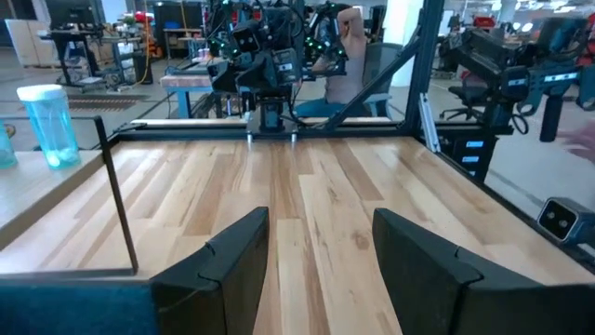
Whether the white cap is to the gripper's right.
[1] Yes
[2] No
2
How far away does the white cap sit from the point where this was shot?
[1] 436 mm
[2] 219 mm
2
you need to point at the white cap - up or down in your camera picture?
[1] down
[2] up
2
